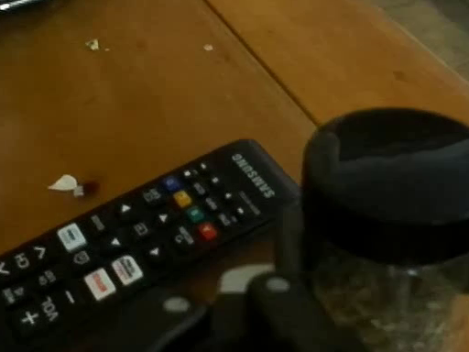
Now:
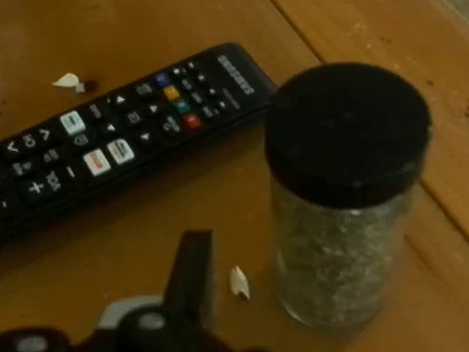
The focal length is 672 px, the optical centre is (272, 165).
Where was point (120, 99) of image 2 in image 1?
[125, 208]
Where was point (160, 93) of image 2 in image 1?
[170, 200]
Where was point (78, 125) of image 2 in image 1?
[78, 239]
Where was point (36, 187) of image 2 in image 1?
[29, 317]
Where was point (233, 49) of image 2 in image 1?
[248, 146]
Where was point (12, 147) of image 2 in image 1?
[2, 268]
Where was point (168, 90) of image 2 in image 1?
[178, 195]
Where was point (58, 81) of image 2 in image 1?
[54, 184]
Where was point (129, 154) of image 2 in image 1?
[137, 273]
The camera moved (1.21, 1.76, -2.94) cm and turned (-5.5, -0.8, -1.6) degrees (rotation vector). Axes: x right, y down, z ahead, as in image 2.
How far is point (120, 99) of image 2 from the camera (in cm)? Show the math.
In image 1: (125, 208)
Lens distortion: small
With the camera's turn undone = (125, 208) rotated by (5.5, 0.8, 1.6) degrees = (135, 139)
Parallax in y = 139 - 99 = 40 px
Pixels from centre = 139 - 165 = -26 px
Depth = (focal length × move down - pixels from centre × move ahead) / parallax = (672 × 1.76 - (-26) × (-2.94)) / 40 = (1182.72 - 76.44) / 40 = 1106.28 / 40 = 27.7 cm
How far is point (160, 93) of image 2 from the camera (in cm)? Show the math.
In image 1: (170, 200)
Lens distortion: small
With the camera's turn undone = (170, 200) rotated by (5.5, 0.8, 1.6) degrees = (180, 133)
Parallax in y = 133 - 93 = 40 px
Pixels from centre = 133 - 165 = -32 px
Depth = (focal length × move down - pixels from centre × move ahead) / parallax = (672 × 1.76 - (-32) × (-2.94)) / 40 = (1182.72 - 94.08) / 40 = 1088.64 / 40 = 27.2 cm
